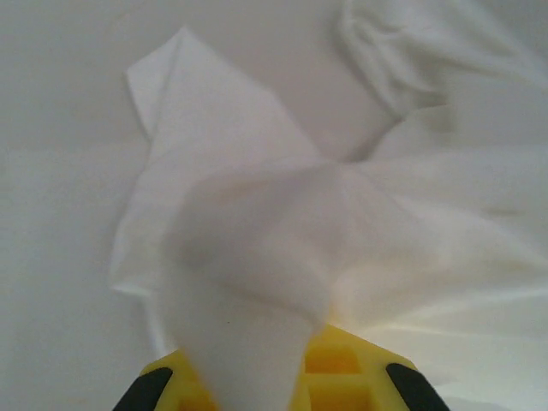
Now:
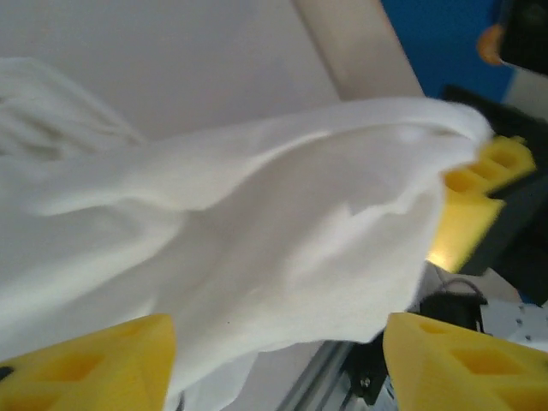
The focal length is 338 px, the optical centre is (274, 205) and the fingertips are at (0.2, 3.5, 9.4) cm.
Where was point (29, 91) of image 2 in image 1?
[421, 21]
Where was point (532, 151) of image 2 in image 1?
out of view
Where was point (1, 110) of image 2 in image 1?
[388, 42]
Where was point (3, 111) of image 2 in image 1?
[388, 43]
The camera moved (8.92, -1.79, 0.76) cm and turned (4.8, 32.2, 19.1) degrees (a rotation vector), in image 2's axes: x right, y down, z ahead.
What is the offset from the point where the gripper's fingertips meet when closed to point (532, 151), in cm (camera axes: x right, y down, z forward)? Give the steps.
In image 1: out of view, so can't triangulate
Estimated depth ≈ 13.0 cm
Right of the camera ≈ 10.1 cm
Down from the camera ≈ -2.1 cm
Offset = (right, down, depth) - fingertips = (10.1, -2.1, 13.0) - (0.2, 3.5, 9.4) = (9.9, -5.6, 3.6) cm
Would closing now pinch that exact spot? no
